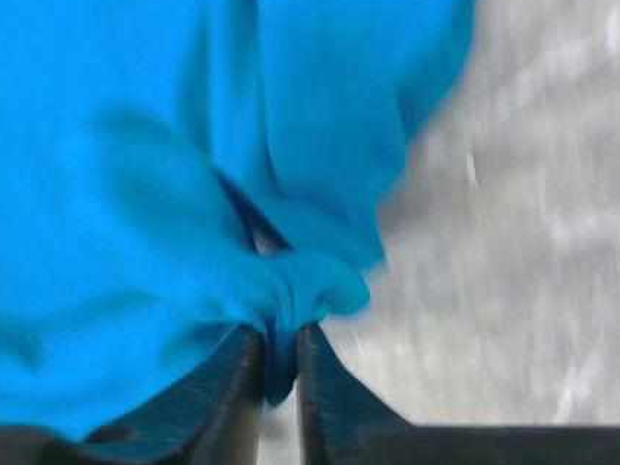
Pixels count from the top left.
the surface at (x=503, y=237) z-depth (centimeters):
26.9
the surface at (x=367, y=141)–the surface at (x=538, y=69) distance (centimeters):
8.3
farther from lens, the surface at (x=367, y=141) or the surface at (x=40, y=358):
surface at (x=40, y=358)
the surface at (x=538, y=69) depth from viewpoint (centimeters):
25.8
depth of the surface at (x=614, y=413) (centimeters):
27.2
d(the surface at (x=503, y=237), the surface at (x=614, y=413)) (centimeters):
10.1
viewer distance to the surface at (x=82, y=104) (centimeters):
28.6
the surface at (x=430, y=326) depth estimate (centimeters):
28.0
